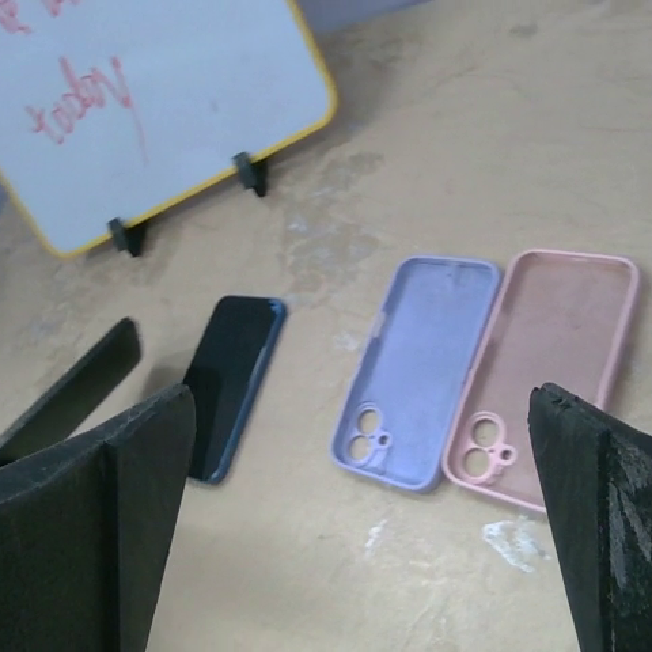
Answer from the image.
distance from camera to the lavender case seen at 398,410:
36.7 cm
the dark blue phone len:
13.9 cm
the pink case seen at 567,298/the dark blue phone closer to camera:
the pink case
